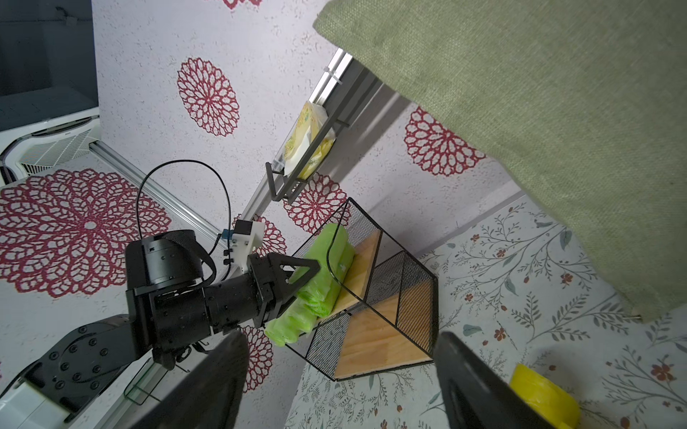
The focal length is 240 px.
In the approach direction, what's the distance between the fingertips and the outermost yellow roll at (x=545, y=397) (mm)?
68
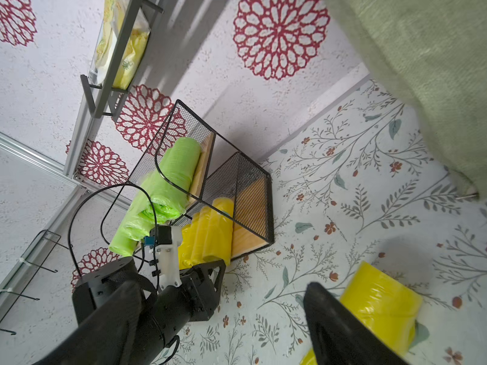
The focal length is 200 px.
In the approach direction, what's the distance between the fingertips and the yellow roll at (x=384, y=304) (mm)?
48
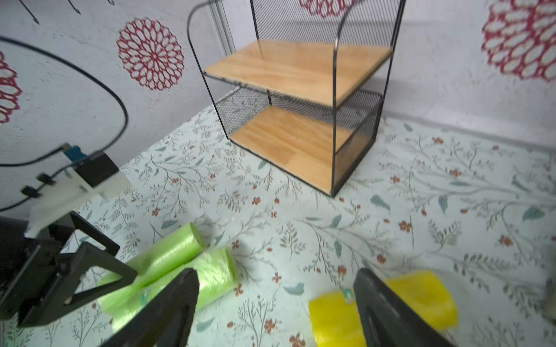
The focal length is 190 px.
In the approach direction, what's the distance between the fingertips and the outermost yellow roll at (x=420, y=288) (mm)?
63
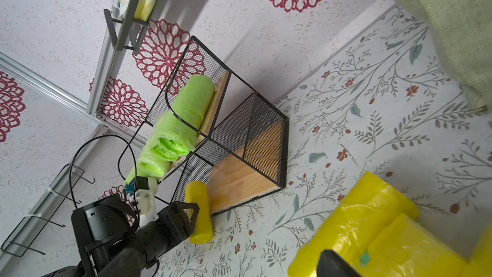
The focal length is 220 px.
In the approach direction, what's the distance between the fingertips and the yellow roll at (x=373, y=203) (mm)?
91
